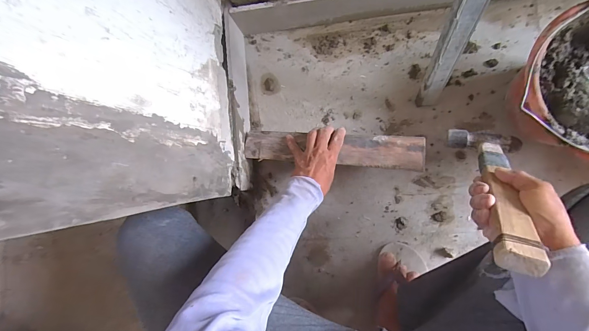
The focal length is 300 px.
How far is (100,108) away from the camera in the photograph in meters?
0.246

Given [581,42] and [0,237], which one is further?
[581,42]

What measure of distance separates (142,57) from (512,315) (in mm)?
488

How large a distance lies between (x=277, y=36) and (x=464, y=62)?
0.395 metres

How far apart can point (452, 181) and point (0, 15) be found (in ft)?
2.146

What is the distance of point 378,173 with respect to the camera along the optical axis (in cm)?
61.4

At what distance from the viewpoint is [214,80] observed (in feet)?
1.595

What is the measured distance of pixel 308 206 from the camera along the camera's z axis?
46.4 centimetres

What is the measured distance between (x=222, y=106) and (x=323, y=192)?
23.0 cm

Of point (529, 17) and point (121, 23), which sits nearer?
point (121, 23)

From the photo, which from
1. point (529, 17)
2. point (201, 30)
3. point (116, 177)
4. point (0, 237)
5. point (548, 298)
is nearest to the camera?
point (0, 237)

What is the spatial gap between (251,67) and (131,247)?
43.7 centimetres

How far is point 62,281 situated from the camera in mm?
735

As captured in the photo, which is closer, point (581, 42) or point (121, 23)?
point (121, 23)

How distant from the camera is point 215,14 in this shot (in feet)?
1.687

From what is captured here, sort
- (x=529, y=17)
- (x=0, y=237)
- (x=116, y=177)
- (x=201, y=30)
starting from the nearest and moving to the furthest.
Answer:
(x=0, y=237), (x=116, y=177), (x=201, y=30), (x=529, y=17)

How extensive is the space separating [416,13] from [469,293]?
0.536 meters

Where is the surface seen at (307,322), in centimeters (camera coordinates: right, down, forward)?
(1.8, 21.9, 41.3)

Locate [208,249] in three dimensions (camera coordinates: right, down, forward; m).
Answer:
(-0.134, 0.131, 0.462)

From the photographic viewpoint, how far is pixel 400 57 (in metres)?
0.618

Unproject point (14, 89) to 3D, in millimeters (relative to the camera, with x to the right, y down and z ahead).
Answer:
(-171, -46, 181)

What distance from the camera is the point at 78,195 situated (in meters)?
0.219

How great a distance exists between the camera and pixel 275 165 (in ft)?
2.125
